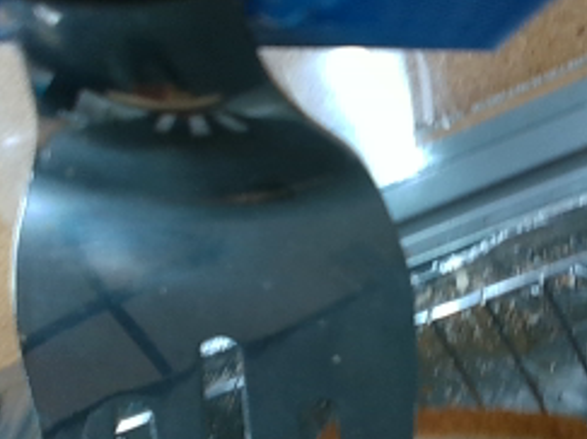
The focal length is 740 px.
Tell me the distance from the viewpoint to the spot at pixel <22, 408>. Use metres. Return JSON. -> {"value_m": 0.308}
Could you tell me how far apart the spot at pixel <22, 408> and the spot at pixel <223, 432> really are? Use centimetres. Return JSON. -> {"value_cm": 9.0}
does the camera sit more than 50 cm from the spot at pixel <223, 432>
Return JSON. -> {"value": false}
